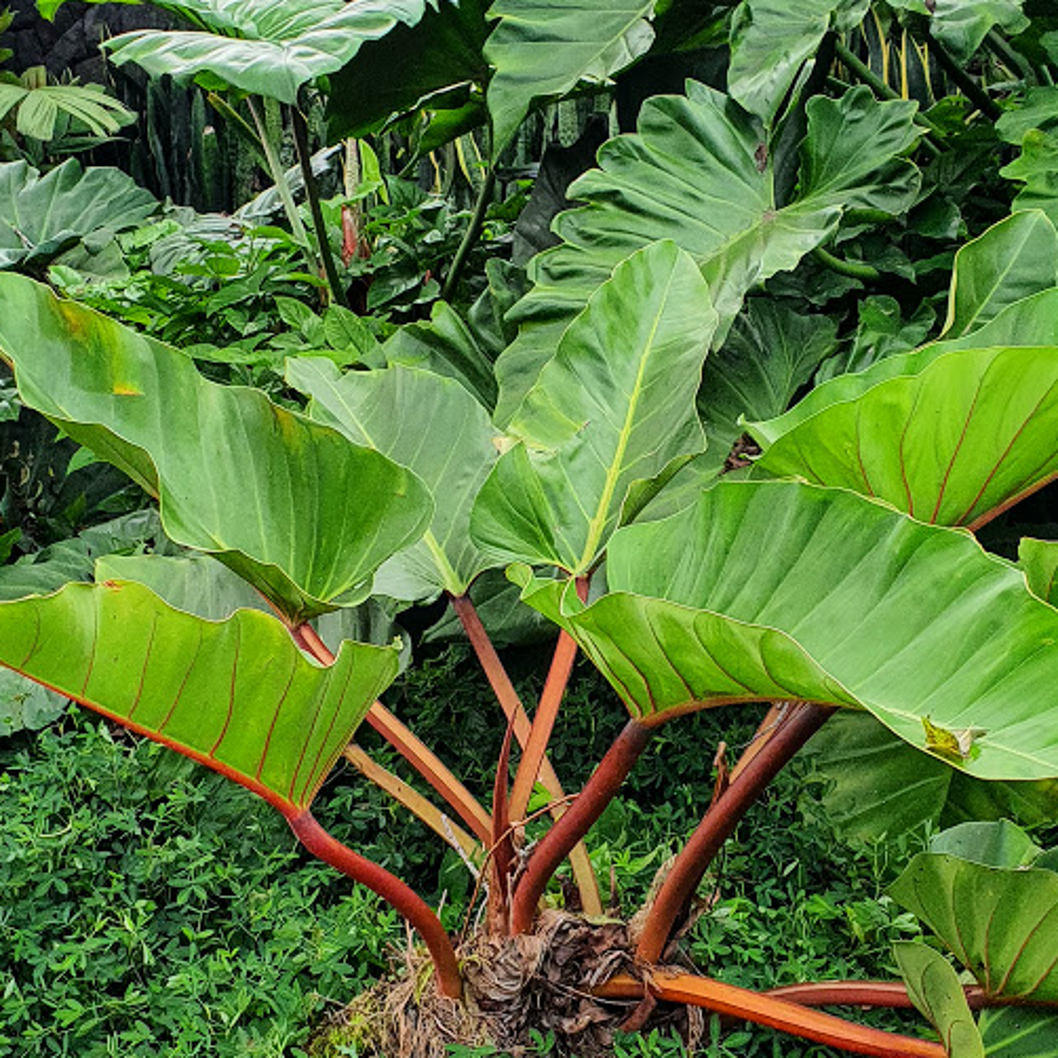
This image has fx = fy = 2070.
Operator: Give me a length estimate for the dry brown root seen at (498, 1002). A rough figure will do.
Robot: About 0.3 m
